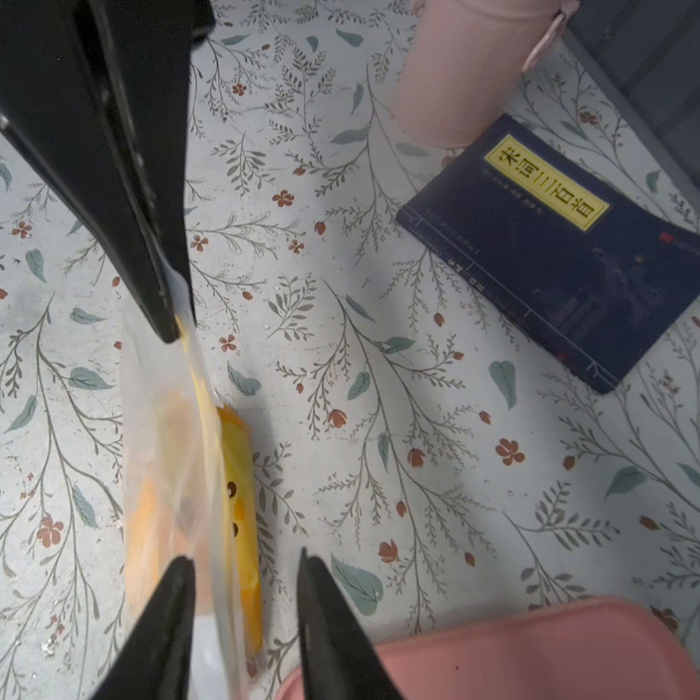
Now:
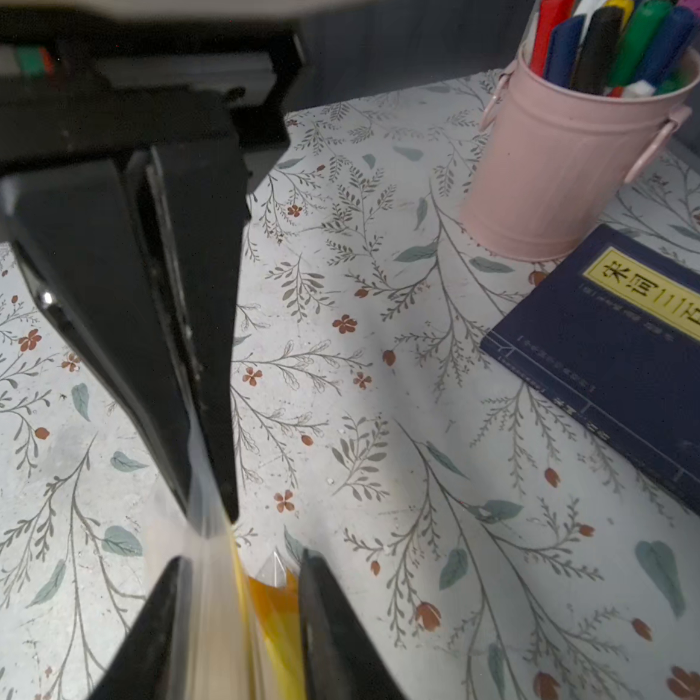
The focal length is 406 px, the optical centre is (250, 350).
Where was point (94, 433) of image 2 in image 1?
[51, 292]
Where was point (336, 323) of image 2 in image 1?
[275, 197]
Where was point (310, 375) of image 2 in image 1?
[251, 242]
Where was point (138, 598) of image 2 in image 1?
[105, 420]
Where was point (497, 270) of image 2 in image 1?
[416, 154]
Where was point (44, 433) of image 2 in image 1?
[2, 294]
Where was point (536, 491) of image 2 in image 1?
[426, 330]
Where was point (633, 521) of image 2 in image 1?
[491, 348]
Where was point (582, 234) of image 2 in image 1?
[487, 122]
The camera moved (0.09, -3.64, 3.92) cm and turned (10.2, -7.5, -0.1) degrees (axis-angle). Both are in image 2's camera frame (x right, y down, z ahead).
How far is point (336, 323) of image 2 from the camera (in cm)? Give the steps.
Match in image 1: (275, 197)
Lens distortion: small, but non-square pixels can throw off triangulation
Depth by eye ≈ 29.5 cm
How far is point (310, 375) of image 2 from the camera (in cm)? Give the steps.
Match in image 1: (251, 242)
Lens distortion: small, but non-square pixels can throw off triangulation
Depth by eye ≈ 27.5 cm
